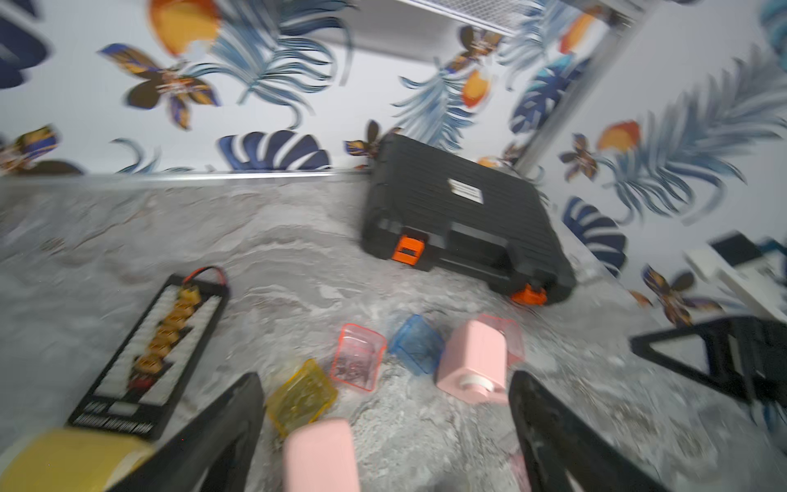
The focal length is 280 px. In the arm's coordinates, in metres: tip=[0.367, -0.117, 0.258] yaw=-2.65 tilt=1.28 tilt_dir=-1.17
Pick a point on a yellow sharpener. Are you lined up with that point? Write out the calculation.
Yellow sharpener: at (71, 459)
Going straight down, the gripper lands at: (322, 466)
Error right in the picture ≈ -0.154 m
Error up in the picture ≈ -0.005 m (as if seen from straight overhead; perspective puts the point's pixel above the landing spot)
Picture right, in the arm's axes = (cos(yaw), sin(yaw)) = (cos(-2.65), sin(-2.65)) = (-0.882, -0.472)
Picture up, in the arm's axes = (-sin(yaw), cos(yaw)) = (0.472, -0.882)
Move = error right * picture right + error up * picture up = -0.154 * (-0.882, -0.472) + (-0.005) * (0.472, -0.882) = (0.133, 0.077) m
New position = tip + move = (0.367, -0.117) + (0.133, 0.077) = (0.500, -0.040) m
Length of the move = sqrt(0.133^2 + 0.077^2) = 0.154 m
Lined up (within 0.02 m)? 0.154 >= 0.02, so no
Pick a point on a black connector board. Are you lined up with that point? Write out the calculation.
Black connector board: at (148, 358)
Going straight down, the gripper lands at: (322, 466)
Error right in the picture ≈ -0.171 m
Error up in the picture ≈ 0.076 m
Picture right, in the arm's axes = (cos(yaw), sin(yaw)) = (cos(-2.65), sin(-2.65)) = (-0.882, -0.472)
Picture up, in the arm's axes = (-sin(yaw), cos(yaw)) = (0.472, -0.882)
Move = error right * picture right + error up * picture up = -0.171 * (-0.882, -0.472) + 0.076 * (0.472, -0.882) = (0.187, 0.014) m
New position = tip + move = (0.367, -0.117) + (0.187, 0.014) = (0.554, -0.103) m
Length of the move = sqrt(0.187^2 + 0.014^2) = 0.188 m
Lined up (within 0.02 m)? 0.188 >= 0.02, so no
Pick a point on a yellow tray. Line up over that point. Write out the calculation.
Yellow tray: at (300, 397)
Going straight down, the gripper lands at: (322, 466)
Error right in the picture ≈ -0.025 m
Error up in the picture ≈ 0.062 m
Picture right, in the arm's axes = (cos(yaw), sin(yaw)) = (cos(-2.65), sin(-2.65)) = (-0.882, -0.472)
Picture up, in the arm's axes = (-sin(yaw), cos(yaw)) = (0.472, -0.882)
Move = error right * picture right + error up * picture up = -0.025 * (-0.882, -0.472) + 0.062 * (0.472, -0.882) = (0.051, -0.043) m
New position = tip + move = (0.367, -0.117) + (0.051, -0.043) = (0.418, -0.160) m
Length of the move = sqrt(0.051^2 + (-0.043)^2) = 0.067 m
Lined up already (within 0.02 m)? 0.067 >= 0.02, so no
